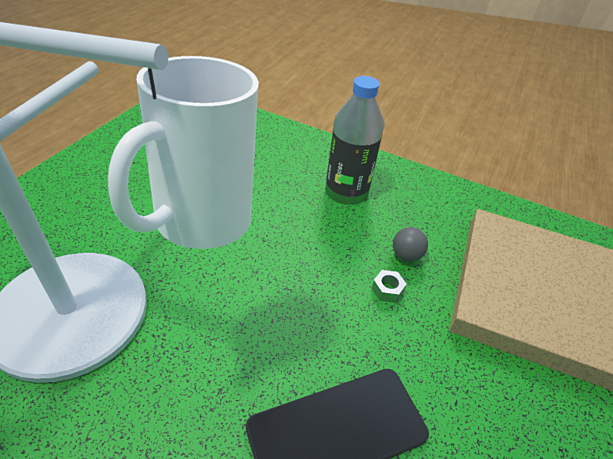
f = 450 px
I'd like the distance from the camera to the phone located at 341,423. Use meters. Number only.
0.405
How far is the spot at pixel 206,233 from me, looking through this camera in meters? Number only.
0.294
What is the distance between the spot at pixel 557,308 and the bottle located at 355,144, measured point to point in meters? Number only.
0.295
In this image, which is closer: the mug located at 192,152 or the nut located at 391,281?
mug
Identify whichever of the spot at pixel 557,308 and the spot at pixel 182,94 lies farther from the camera.
spot at pixel 557,308
How far does the camera sit from the bottle located at 355,144 in meters? Number only.
0.557
